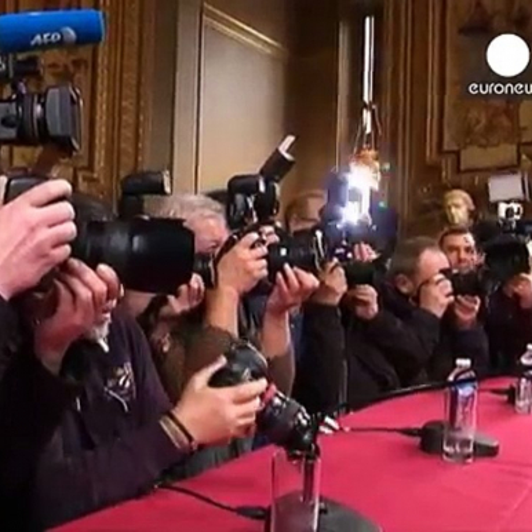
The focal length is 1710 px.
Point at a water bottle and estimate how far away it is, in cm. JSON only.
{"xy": [461, 414], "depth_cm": 355.9}
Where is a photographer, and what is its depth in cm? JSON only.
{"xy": [218, 313], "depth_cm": 391.9}
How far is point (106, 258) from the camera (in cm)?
282.7
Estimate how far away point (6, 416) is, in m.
3.02
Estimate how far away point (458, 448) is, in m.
3.41
